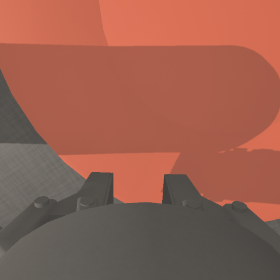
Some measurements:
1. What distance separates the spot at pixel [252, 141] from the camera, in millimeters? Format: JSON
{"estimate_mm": 136}
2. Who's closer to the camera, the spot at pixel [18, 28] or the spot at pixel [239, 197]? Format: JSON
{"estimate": "spot at pixel [18, 28]"}
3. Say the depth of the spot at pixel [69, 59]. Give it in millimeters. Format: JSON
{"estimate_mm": 115}
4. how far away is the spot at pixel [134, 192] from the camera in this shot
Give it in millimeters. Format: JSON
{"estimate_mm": 130}
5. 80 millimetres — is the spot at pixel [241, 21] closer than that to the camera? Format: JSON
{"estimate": false}
